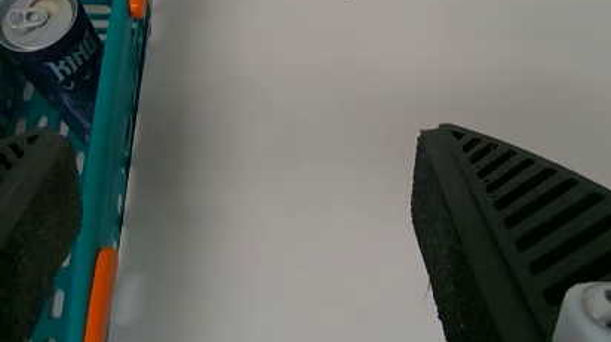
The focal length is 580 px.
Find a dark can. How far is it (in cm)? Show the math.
Position in the image: (42, 25)
Endpoints: (29, 81), (94, 29)
Size in the image = √((94 − 29)² + (81 − 29)²) = 83 px
Physical size ≈ 5.5 cm
Depth = focal length × physical size / size in the image = 580 × 5.5 / 83 = 38.4 cm
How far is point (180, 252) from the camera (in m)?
0.310
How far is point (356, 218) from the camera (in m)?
0.315
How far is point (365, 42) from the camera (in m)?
0.366
